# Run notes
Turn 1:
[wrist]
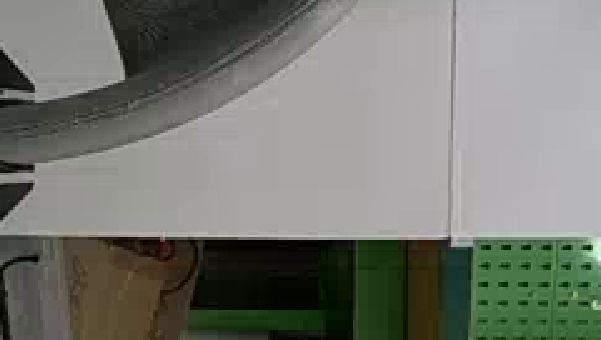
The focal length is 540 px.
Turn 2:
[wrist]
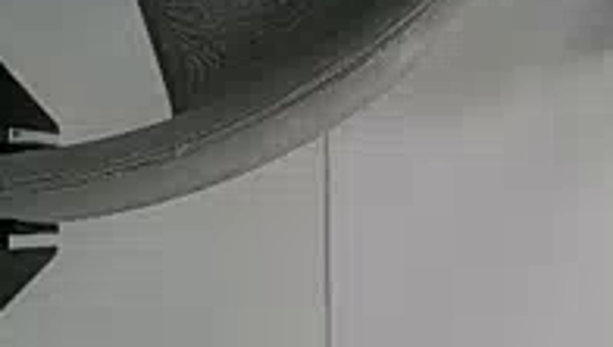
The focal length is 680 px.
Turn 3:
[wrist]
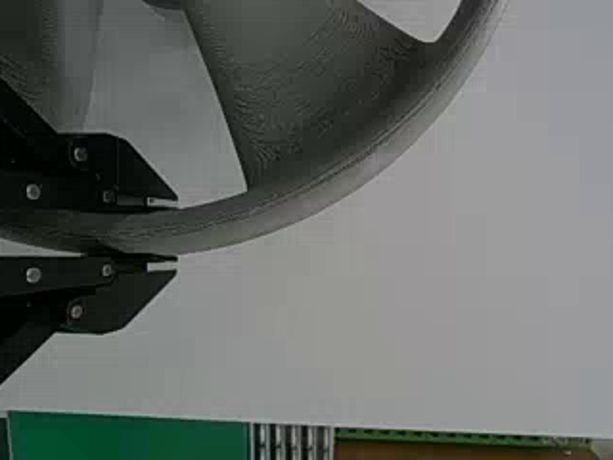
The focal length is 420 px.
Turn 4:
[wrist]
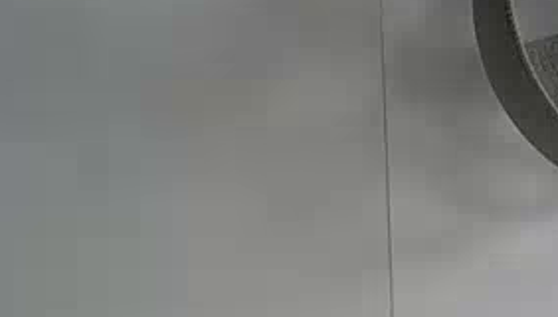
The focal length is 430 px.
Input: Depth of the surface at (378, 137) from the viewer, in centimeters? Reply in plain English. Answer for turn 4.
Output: The surface at (378, 137) sits about 40.8 cm away.
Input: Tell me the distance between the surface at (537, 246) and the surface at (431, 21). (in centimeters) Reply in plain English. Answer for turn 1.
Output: I get 112.5 cm.
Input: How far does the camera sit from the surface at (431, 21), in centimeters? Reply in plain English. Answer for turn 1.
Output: Its depth is about 45.6 cm.
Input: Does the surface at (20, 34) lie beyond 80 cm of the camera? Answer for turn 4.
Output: no
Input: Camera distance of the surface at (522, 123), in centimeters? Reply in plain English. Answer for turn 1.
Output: Somewhere near 47.5 cm.
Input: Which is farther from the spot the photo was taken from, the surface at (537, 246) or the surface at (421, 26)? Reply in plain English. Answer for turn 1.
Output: Farther: the surface at (537, 246)
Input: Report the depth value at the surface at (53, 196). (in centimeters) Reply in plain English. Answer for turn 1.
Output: 48.1 cm or so.
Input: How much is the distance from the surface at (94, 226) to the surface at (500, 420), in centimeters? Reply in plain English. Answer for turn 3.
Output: About 29.2 cm, straight-line.
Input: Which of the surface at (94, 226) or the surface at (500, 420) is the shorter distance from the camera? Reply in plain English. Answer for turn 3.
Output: It looks like the surface at (94, 226) is nearer.
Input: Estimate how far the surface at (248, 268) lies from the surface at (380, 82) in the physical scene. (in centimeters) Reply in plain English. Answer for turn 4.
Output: My estimate is 22.0 cm.
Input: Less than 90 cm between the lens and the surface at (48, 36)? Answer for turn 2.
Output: yes
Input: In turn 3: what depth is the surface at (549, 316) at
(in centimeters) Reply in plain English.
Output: It's about 27.0 cm away.
